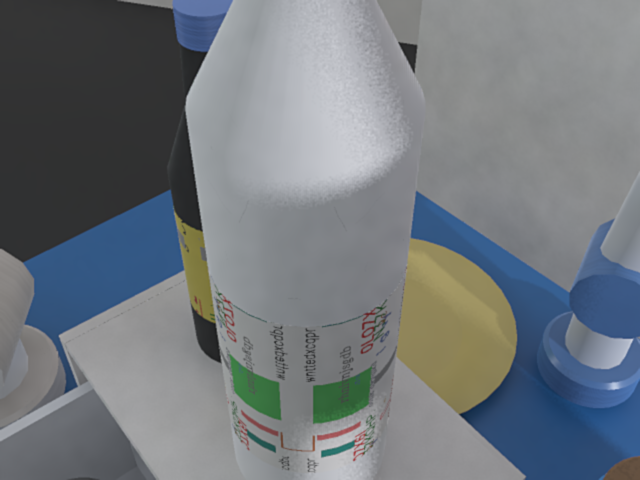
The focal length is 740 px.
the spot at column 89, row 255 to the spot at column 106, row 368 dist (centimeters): 33.1
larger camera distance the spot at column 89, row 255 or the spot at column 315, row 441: spot at column 89, row 255
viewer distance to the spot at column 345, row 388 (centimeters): 33.0
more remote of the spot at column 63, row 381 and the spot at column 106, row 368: spot at column 63, row 381
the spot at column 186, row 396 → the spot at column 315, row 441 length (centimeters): 12.8
